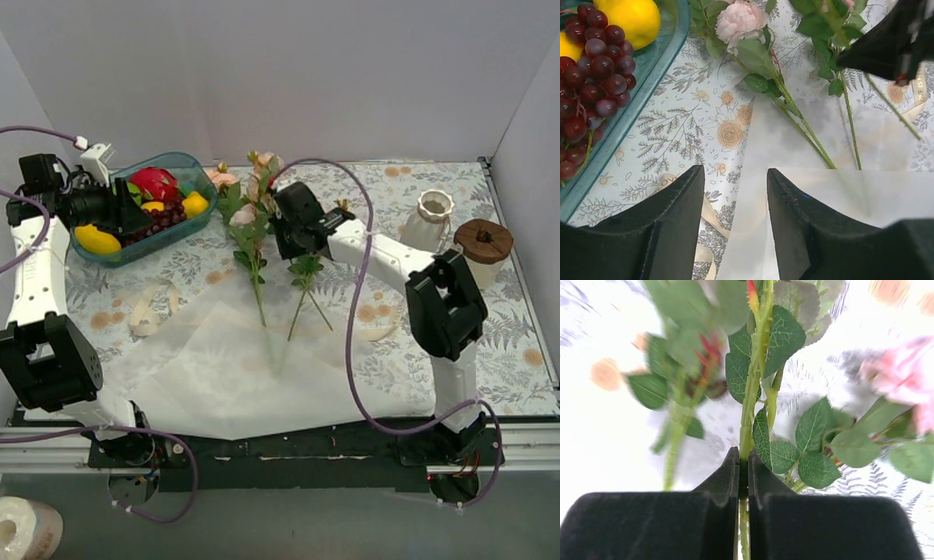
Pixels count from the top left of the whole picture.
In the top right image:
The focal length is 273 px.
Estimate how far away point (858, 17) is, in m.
0.460
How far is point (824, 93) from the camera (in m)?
0.475
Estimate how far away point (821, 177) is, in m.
0.445
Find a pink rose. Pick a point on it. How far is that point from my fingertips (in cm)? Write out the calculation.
Where the fingertips would meet: pixel (734, 172), depth ~ 14.9 cm
Pink rose: pixel (741, 21), depth ~ 34.5 cm
Forward = object depth - fingertip depth = 34.5 - 14.9 = 19.6 cm
Right of the fingertips ~ 0.7 cm
Down from the fingertips ~ -16.9 cm
Distance = sqrt(forward**2 + right**2 + down**2) = sqrt(19.6**2 + 0.7**2 + (-16.9)**2) = 25.9 cm
